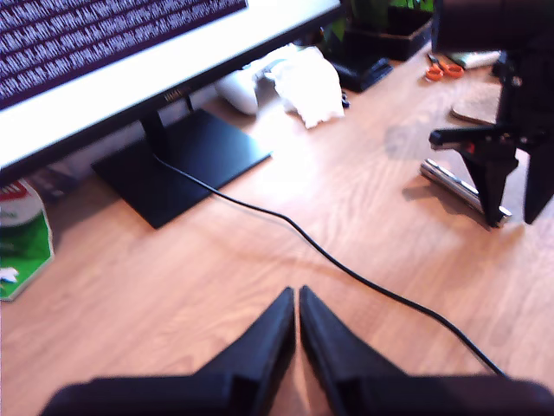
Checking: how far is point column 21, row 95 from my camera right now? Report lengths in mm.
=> It's about 335 millimeters away.
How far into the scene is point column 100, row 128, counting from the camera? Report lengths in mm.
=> I'd say 392 millimeters.
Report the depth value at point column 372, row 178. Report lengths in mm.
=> It's 463 millimeters away.
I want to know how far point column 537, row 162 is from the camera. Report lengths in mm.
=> It's about 350 millimeters away.
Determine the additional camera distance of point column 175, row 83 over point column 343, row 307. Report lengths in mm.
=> Estimated 76 millimeters.
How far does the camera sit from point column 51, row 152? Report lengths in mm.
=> 373 millimeters or so.
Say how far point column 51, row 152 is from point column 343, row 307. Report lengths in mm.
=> It's about 307 millimeters.
